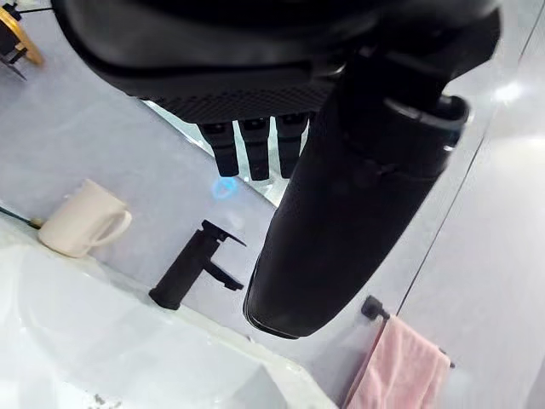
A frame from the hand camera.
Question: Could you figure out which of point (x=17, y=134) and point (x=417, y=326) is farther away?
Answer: Point (x=417, y=326).

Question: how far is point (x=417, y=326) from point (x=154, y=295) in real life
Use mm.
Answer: 706 millimetres.

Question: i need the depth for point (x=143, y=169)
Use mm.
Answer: 503 millimetres.

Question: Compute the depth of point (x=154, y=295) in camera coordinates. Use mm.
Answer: 437 millimetres.

